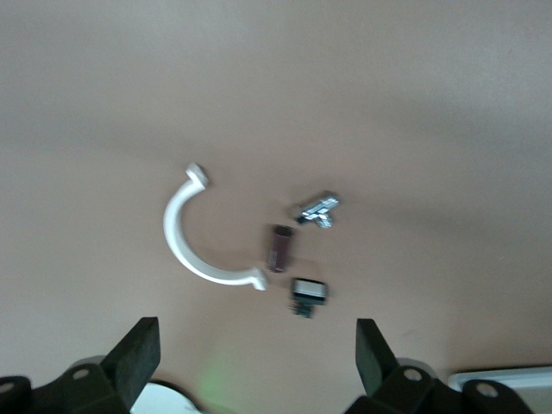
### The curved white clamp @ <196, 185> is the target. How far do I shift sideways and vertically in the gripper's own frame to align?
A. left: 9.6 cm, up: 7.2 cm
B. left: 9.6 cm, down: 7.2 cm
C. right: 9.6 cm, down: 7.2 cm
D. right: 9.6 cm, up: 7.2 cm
A. left: 9.6 cm, up: 7.2 cm

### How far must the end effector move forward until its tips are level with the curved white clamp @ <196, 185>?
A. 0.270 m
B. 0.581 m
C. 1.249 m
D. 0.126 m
A. 0.270 m

